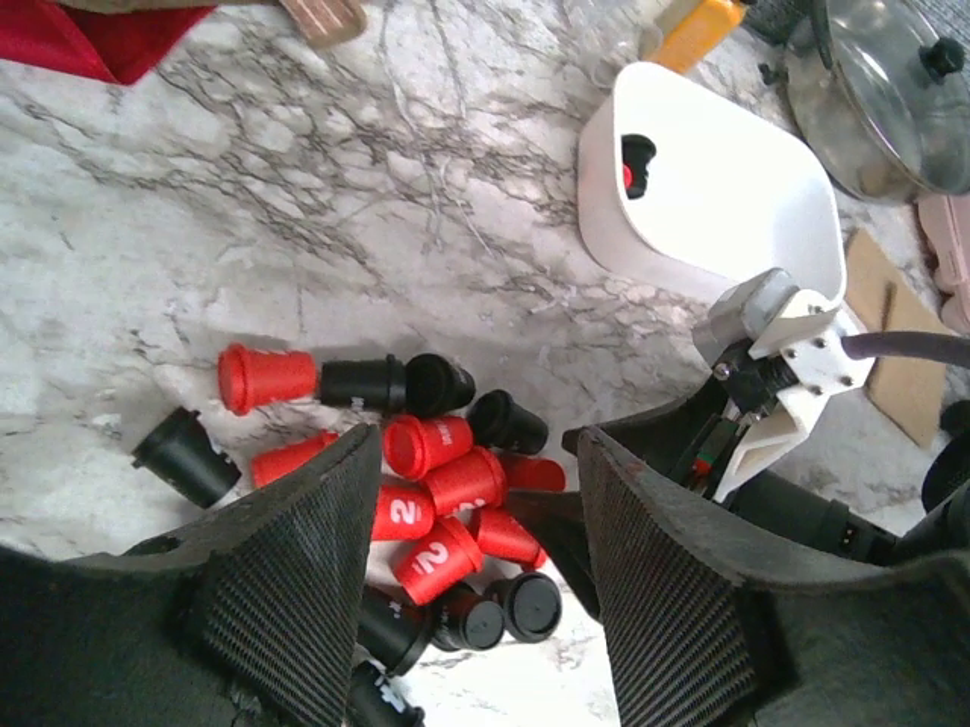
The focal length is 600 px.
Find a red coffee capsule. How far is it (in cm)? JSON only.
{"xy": [446, 553], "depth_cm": 31.0}
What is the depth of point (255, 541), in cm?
7.7
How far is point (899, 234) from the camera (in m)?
0.694
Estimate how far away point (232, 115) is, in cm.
34.7
